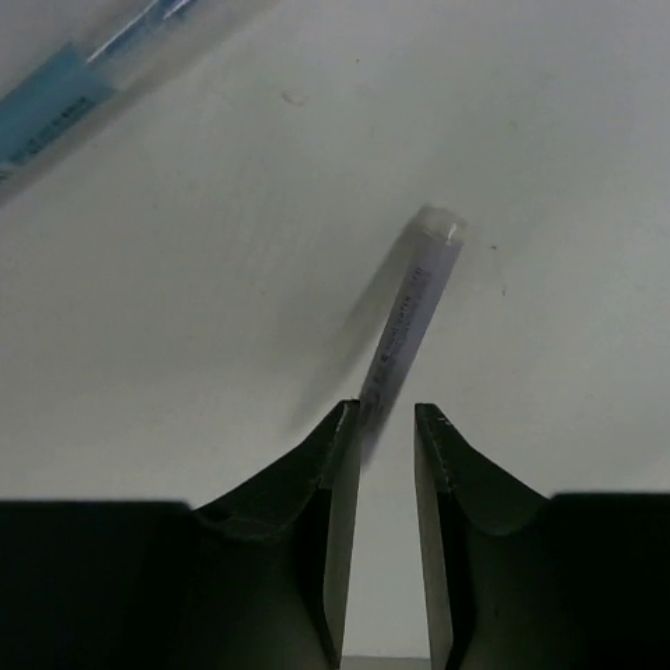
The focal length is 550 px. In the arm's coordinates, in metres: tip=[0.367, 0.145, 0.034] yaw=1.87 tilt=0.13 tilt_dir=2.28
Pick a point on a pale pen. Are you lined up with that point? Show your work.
Pale pen: at (411, 314)
Spot straight below the gripper: (382, 394)
Offset right in the picture ≈ 0.009 m
Offset up in the picture ≈ 0.021 m
Picture right, in the arm's axes = (cos(yaw), sin(yaw)) = (cos(1.87), sin(1.87)) = (-0.295, 0.956)
Picture up, in the arm's axes = (-sin(yaw), cos(yaw)) = (-0.956, -0.295)
Move = offset right · picture right + offset up · picture up = 0.009 · (-0.295, 0.956) + 0.021 · (-0.956, -0.295) = (-0.023, 0.002) m
New position = tip + move = (0.367, 0.145) + (-0.023, 0.002) = (0.344, 0.147) m
Length of the move = √((-0.023)² + 0.002²) = 0.023 m
Lined up (within 0.02 m)? 0.023 ≥ 0.02, so no
